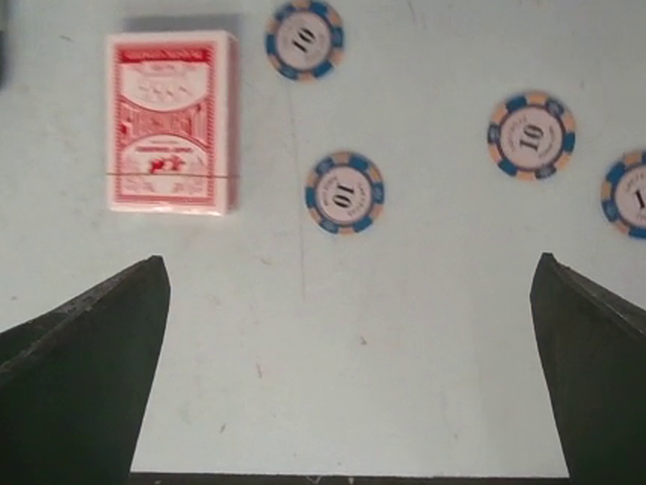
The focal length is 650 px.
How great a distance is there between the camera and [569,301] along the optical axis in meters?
0.12

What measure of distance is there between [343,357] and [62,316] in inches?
9.40

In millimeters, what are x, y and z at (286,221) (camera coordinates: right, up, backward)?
(-19, 11, -336)

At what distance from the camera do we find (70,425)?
0.10 metres

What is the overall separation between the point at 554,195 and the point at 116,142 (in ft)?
0.72

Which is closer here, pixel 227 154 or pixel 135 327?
pixel 135 327

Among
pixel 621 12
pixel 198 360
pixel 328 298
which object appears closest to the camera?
pixel 621 12

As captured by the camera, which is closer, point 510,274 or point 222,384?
point 510,274

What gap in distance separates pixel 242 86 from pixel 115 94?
64 millimetres

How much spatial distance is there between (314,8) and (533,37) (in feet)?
0.35

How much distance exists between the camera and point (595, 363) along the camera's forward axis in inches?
4.32

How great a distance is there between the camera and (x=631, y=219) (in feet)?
0.96

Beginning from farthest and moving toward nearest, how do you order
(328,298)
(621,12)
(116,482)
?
(328,298), (621,12), (116,482)

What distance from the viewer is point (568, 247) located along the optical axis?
302mm

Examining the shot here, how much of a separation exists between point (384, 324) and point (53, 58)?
22.9cm

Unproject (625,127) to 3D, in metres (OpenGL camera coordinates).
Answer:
(0.139, 0.053, -0.289)

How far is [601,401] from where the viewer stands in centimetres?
10.8

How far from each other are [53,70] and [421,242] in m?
0.22

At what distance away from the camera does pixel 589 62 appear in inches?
11.37

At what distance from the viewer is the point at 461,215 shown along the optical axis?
31.3 centimetres

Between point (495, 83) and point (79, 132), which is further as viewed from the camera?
point (79, 132)

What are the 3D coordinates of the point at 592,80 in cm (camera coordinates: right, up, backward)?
(12.4, 7.4, -29.0)

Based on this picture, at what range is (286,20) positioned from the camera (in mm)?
320
